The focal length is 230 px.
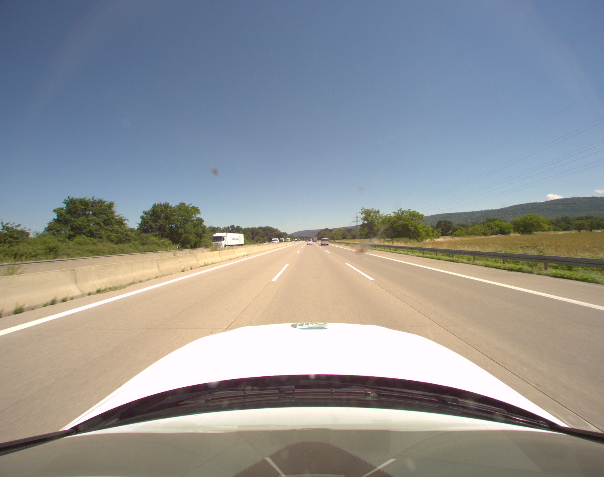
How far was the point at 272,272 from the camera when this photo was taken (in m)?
10.9

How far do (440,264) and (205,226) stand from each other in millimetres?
65247

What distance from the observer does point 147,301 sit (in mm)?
5893

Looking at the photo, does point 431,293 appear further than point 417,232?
No

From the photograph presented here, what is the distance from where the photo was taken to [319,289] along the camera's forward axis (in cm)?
694

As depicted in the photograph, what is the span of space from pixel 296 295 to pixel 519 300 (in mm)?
5392

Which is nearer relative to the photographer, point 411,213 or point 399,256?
point 399,256

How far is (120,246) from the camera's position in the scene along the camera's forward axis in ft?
127

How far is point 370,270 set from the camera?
10.8 meters

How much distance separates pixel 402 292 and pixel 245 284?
508 cm

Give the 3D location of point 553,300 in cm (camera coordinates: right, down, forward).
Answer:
(580, 147, 530)

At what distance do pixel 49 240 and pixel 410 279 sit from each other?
136 feet

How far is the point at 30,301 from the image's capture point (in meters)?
5.30

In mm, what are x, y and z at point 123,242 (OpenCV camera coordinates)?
(-37700, 998, 46530)

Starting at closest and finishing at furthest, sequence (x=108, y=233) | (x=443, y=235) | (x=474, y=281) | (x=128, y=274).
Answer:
(x=474, y=281), (x=128, y=274), (x=108, y=233), (x=443, y=235)

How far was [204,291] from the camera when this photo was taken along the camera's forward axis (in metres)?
6.86

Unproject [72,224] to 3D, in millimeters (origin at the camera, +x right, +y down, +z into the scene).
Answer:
(-38061, -2010, 36849)

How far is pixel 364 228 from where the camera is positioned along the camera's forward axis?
76095 mm

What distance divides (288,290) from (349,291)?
5.85 ft

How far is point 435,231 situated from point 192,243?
206 feet

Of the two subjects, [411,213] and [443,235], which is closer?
[411,213]

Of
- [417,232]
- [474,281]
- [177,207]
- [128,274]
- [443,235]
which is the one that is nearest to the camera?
[474,281]

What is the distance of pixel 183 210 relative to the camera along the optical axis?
189ft
